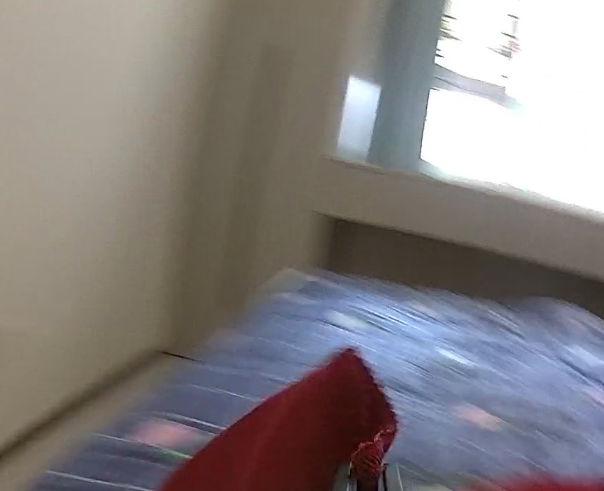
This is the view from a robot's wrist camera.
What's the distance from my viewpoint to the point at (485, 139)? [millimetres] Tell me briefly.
The range from the camera to the point at (485, 139) is 2241 millimetres.
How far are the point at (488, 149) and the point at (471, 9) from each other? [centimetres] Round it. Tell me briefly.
Measured in 3D, the distance from the point at (488, 149) to the point at (471, 9) is 74 centimetres.
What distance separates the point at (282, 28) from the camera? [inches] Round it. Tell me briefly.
The camera is separated from the point at (282, 28) by 72 inches.
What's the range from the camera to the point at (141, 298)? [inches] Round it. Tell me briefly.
From the viewpoint of this photo, the point at (141, 298) is 69 inches away.
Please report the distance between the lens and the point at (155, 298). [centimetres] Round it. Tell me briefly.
The point at (155, 298) has a depth from the camera of 187 centimetres.
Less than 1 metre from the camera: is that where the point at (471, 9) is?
No
